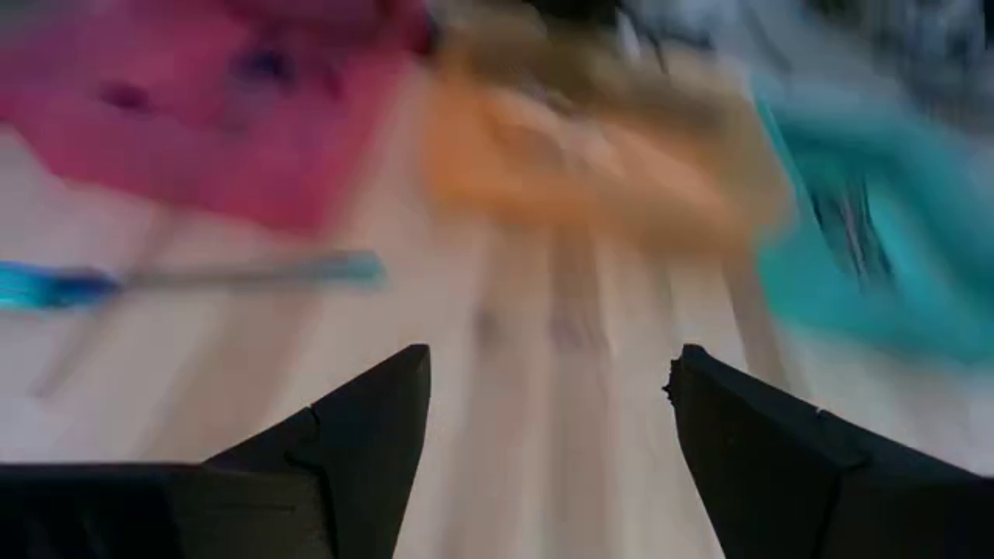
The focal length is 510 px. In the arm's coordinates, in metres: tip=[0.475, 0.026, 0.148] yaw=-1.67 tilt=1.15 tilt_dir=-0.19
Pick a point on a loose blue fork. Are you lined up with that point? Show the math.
Loose blue fork: at (187, 278)
Spot straight below the gripper: below the image
Gap right in the image ≈ -0.160 m
Gap up in the image ≈ 0.129 m
Image right, in the arm's axes = (cos(yaw), sin(yaw)) = (cos(-1.67), sin(-1.67)) = (-0.099, -0.995)
Image up, in the arm's axes = (-sin(yaw), cos(yaw)) = (0.995, -0.099)
Move = gap right × image right + gap up × image up = -0.160 × (-0.099, -0.995) + 0.129 × (0.995, -0.099) = (0.144, 0.146) m
Goal = tip + move = (0.475, 0.026) + (0.144, 0.146) = (0.619, 0.172) m
Distance to move = √(0.144² + 0.146²) = 0.205 m
Lined up (within 0.02 m)? 0.205 ≥ 0.02, so no
